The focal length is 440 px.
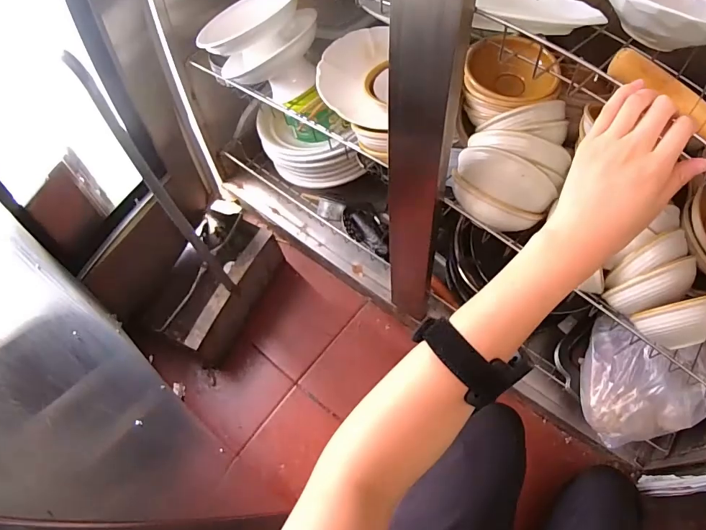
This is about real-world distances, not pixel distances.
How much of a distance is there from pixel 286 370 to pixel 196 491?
37.1 cm

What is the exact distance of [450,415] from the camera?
265 millimetres

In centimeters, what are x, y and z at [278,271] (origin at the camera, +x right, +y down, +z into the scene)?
(-16.7, 1.2, 98.8)

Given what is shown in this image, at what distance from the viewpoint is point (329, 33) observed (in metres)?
0.664

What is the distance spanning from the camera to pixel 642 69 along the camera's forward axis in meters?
0.289

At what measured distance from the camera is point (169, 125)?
0.816 meters

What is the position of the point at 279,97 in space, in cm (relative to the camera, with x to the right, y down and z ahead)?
(-13.7, -28.6, 72.1)

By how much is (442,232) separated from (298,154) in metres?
0.353

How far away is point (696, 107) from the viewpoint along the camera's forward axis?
266mm

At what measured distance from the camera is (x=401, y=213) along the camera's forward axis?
1.921 feet

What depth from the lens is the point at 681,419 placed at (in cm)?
50.9

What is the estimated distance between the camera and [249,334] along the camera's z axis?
3.067 ft

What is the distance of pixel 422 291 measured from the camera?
0.714 m

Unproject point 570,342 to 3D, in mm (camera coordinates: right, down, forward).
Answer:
(359, 128, 665)

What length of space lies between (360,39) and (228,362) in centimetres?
67.1

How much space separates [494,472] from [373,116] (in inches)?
19.82
